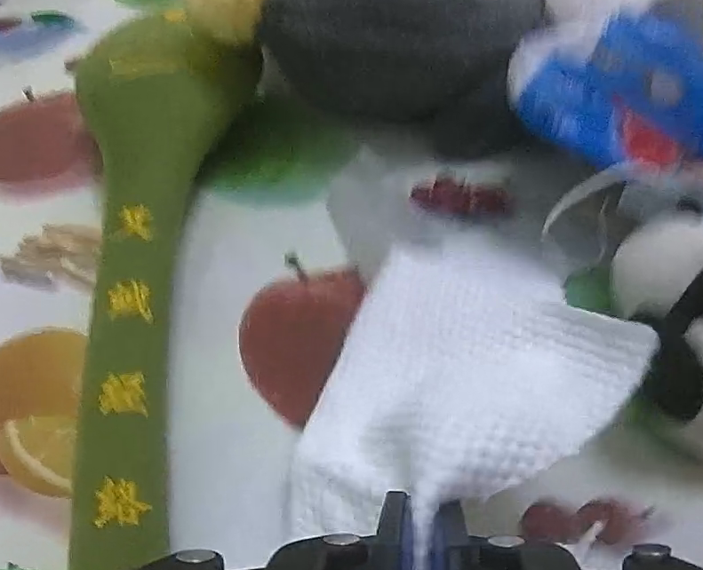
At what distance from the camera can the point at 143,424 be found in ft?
0.646

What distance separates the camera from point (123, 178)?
270 millimetres

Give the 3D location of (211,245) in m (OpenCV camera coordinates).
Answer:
(-0.062, -0.018, 0.293)

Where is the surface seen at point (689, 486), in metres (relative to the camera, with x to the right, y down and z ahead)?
(0.128, 0.075, 0.221)

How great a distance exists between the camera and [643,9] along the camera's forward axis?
0.327m

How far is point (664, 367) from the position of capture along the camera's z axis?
0.209 m

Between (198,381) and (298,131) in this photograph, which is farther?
(298,131)

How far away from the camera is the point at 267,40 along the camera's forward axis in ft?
0.972

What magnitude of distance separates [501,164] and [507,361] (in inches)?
8.10

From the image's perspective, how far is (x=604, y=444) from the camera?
233 millimetres

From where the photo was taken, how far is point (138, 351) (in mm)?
213

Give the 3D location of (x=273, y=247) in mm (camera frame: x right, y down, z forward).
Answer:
(-35, -17, 296)

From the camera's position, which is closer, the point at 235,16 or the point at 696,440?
the point at 696,440

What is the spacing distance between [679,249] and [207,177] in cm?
22.1

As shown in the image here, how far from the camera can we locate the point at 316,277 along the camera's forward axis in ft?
0.932

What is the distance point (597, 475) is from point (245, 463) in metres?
0.127

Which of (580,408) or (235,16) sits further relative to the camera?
(235,16)

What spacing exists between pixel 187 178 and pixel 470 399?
0.573ft

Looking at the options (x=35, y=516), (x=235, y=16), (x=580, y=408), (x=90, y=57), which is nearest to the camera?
(x=580, y=408)

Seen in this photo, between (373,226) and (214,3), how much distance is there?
13.0 centimetres

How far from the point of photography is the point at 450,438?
6.04 inches

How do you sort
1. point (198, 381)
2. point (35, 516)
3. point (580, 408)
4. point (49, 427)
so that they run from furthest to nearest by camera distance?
point (198, 381)
point (49, 427)
point (35, 516)
point (580, 408)

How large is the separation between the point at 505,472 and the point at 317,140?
243 millimetres
